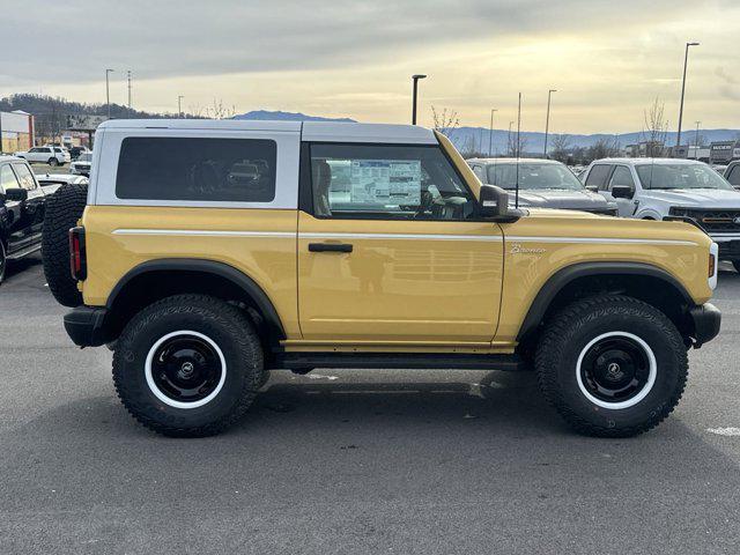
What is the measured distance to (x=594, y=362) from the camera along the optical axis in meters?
4.53

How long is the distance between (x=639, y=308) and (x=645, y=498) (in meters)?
1.26

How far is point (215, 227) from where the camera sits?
433 cm

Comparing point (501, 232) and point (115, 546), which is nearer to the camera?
point (115, 546)

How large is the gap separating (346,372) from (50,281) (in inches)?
94.0

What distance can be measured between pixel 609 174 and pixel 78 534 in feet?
37.7

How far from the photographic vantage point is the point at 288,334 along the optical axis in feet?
14.8

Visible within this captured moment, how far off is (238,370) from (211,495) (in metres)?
0.90

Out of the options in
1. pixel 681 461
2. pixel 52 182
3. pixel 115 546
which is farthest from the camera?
pixel 52 182

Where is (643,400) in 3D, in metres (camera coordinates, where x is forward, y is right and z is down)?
(4.49, 1.72, 0.78)

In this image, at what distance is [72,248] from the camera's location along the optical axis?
4.31m

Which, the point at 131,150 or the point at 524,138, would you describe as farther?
the point at 524,138

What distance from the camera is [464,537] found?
329 cm

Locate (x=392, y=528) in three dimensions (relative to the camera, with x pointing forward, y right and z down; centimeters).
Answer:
(337, 11, 119)

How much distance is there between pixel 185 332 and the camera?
4406mm

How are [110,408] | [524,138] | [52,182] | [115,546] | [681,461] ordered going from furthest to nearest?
[52,182] → [524,138] → [110,408] → [681,461] → [115,546]

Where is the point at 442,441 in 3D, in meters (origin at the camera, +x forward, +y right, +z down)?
(4.50, 0.46, 1.03)

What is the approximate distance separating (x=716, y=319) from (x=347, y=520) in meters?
2.75

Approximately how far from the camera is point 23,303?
880 cm

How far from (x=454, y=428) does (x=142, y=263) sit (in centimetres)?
226

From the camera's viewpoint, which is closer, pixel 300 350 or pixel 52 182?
pixel 300 350

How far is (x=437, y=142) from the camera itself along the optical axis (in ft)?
14.9

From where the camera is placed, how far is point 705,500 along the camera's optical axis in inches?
145
